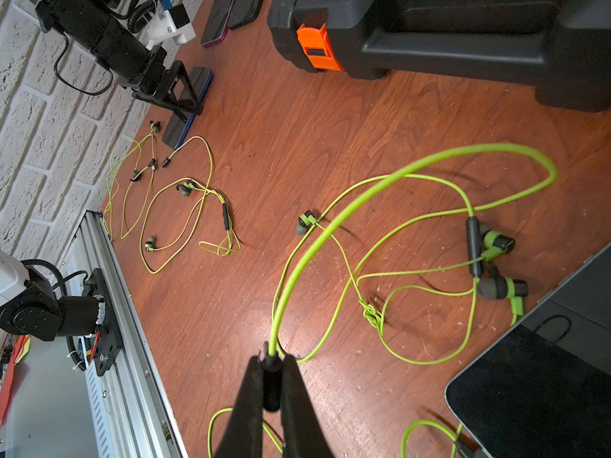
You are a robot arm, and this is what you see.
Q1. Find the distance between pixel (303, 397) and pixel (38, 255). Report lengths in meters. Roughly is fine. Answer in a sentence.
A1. It's about 0.82 m.

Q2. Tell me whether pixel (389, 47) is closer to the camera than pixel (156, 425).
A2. yes

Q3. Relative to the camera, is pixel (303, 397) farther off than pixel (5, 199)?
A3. no

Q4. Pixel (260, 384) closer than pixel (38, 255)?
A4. yes

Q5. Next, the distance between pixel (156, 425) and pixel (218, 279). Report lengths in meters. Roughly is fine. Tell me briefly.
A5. Close to 0.19 m.

